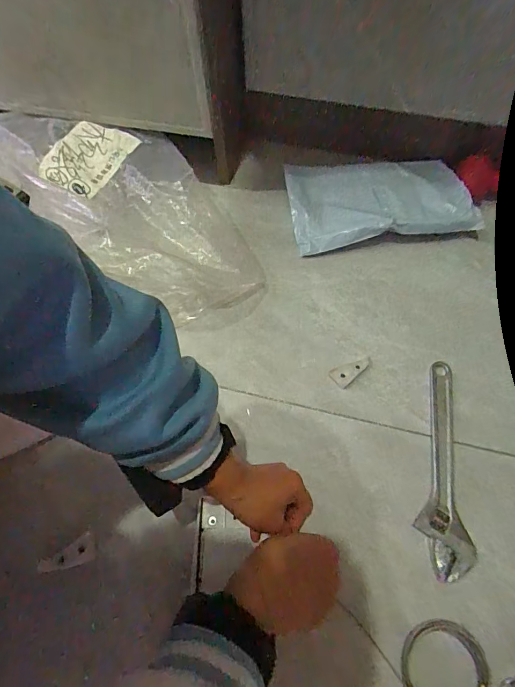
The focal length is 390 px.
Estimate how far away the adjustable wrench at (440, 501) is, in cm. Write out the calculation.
Opposite edges: (430, 365), (460, 579)
Real span across the line of sight ≈ 25.6 cm
Apparent span = √((460 - 430)² + (579 - 365)²) = 216 px
Depth = focal length × real span / apparent span = 390 × 25.6 / 216 = 46.2 cm
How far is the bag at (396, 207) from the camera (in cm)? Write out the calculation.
Opposite edges: (290, 214), (465, 187)
Real span across the line of sight ≈ 28.6 cm
Apparent span = √((465 - 290)² + (214 - 187)²) = 177 px
Depth = focal length × real span / apparent span = 390 × 28.6 / 177 = 63.0 cm
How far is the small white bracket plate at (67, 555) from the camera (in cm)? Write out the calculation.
Opposite edges: (38, 572), (94, 537)
Real span across the line of sight ≈ 7.2 cm
Apparent span = √((94 - 38)² + (572 - 537)²) = 66 px
Depth = focal length × real span / apparent span = 390 × 7.2 / 66 = 42.5 cm
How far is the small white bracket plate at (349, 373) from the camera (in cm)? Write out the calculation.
Opposite edges: (330, 379), (370, 363)
Real span across the line of sight ≈ 5.7 cm
Apparent span = √((370 - 330)² + (379 - 363)²) = 43 px
Depth = focal length × real span / apparent span = 390 × 5.7 / 43 = 51.7 cm
